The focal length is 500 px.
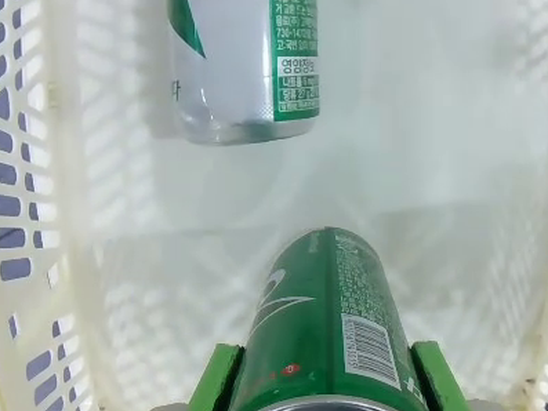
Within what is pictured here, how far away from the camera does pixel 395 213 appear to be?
219 mm

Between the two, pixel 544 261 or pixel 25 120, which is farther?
pixel 544 261

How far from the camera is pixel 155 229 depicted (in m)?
0.215

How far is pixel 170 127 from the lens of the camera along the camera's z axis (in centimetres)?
20.4

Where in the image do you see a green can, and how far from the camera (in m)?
(326, 291), 0.146 m

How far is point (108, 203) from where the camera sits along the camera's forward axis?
21.1cm

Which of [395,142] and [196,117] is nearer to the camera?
[196,117]

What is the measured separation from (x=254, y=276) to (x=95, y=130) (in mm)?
95

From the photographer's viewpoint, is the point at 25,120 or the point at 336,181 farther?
the point at 336,181

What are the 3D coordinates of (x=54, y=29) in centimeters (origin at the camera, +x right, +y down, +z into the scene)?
(-9.1, -7.3, 18.5)

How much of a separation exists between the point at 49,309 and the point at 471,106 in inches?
7.76

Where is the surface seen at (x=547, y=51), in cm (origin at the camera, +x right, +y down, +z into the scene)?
(12.5, -7.2, 20.0)

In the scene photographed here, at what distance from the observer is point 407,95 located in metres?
0.205

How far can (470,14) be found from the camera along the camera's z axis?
0.196m

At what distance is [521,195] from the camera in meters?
0.218

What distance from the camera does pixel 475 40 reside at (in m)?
0.199

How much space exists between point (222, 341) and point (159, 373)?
0.038m

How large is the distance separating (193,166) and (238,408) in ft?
0.412
